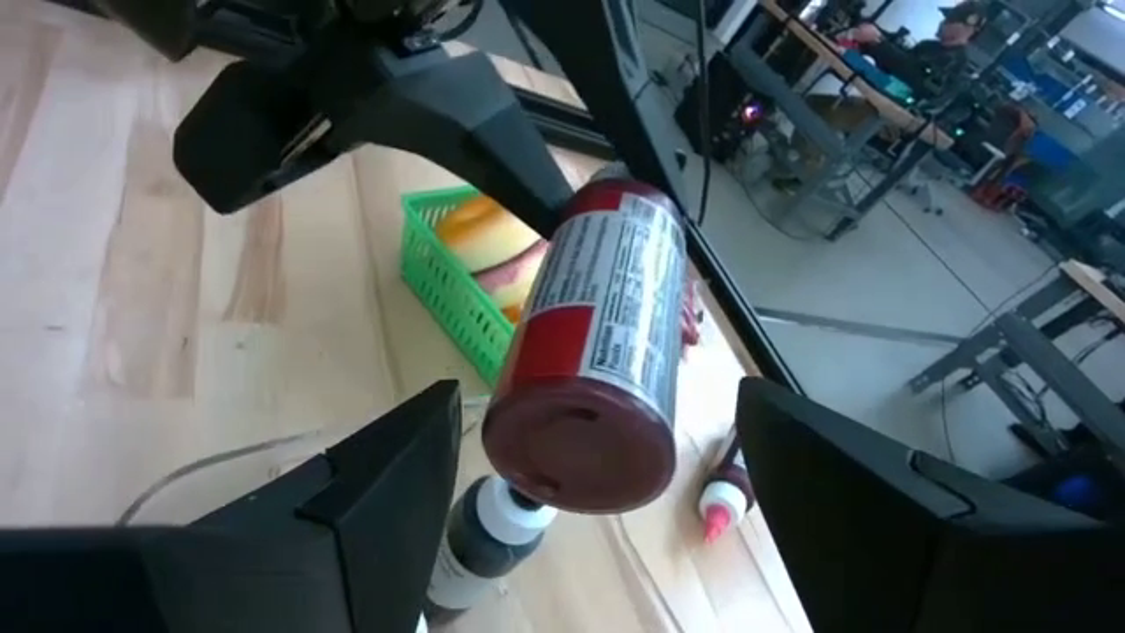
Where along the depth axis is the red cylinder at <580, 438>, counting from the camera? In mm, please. That's 96 mm.
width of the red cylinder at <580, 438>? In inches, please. Around 1.3 in across.
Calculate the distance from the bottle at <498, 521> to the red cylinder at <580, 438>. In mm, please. I get 120 mm.
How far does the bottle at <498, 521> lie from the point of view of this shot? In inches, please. Its depth is about 7.9 in.
